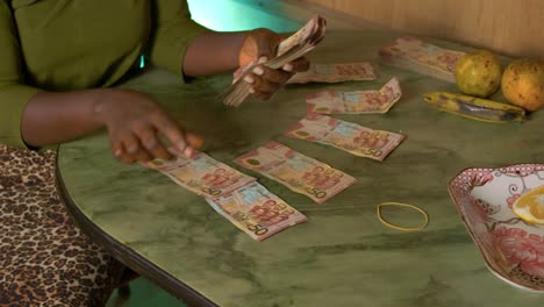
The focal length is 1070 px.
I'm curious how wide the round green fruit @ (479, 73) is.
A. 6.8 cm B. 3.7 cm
A. 6.8 cm
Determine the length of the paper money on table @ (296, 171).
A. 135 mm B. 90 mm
A. 135 mm
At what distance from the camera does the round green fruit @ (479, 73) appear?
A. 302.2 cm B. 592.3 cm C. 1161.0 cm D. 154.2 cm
D. 154.2 cm
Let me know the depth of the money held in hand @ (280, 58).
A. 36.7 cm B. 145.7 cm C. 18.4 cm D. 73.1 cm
B. 145.7 cm
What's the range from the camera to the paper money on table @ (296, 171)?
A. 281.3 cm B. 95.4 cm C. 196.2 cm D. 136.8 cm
D. 136.8 cm
